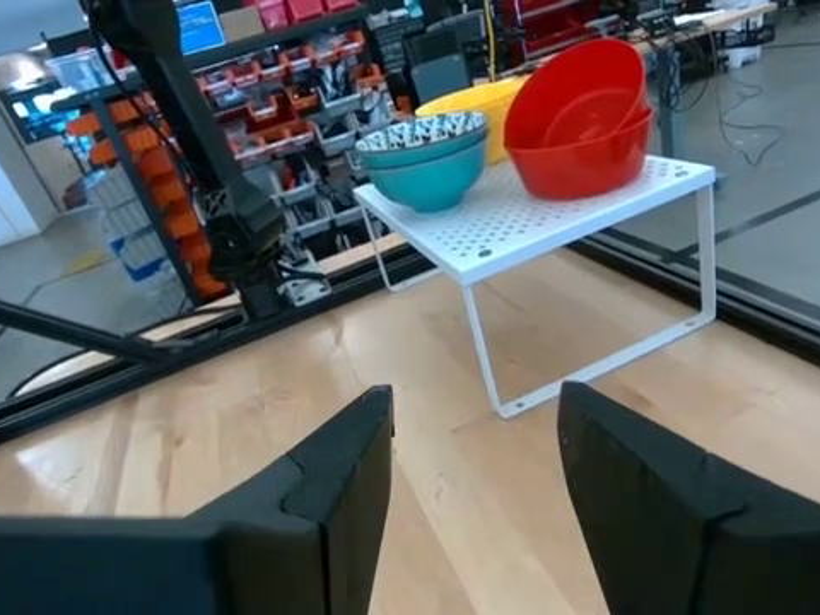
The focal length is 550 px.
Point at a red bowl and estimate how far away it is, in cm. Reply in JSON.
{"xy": [569, 171], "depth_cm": 41.5}
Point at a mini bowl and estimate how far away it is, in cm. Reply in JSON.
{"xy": [427, 185], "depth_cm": 46.0}
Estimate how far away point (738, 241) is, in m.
2.33
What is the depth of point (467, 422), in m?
0.45
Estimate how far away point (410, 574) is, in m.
0.34
